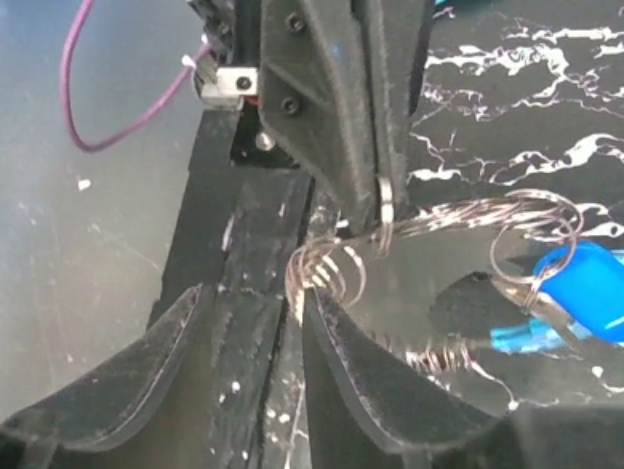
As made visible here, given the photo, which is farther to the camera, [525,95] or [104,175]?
[104,175]

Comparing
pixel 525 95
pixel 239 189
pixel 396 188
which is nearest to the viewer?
pixel 396 188

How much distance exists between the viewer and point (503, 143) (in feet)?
1.620

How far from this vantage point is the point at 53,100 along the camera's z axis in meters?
0.677

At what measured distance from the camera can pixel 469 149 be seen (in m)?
0.500

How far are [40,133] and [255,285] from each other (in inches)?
12.84

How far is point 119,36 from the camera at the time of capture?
676mm

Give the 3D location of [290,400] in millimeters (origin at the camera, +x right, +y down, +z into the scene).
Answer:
(-17, 128, 489)

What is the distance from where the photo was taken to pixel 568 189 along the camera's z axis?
0.467 m

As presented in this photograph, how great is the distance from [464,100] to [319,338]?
441 mm

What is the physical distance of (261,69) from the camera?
0.712 ft

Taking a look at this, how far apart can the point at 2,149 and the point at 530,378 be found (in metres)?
0.584

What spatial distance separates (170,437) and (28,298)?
58.1 cm

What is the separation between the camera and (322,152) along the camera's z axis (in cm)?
20.2

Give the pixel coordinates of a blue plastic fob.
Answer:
(599, 292)

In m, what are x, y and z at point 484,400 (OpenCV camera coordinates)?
(0.116, 0.113, 0.438)

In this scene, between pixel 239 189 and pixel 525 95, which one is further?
pixel 239 189

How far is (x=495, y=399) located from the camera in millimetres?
436
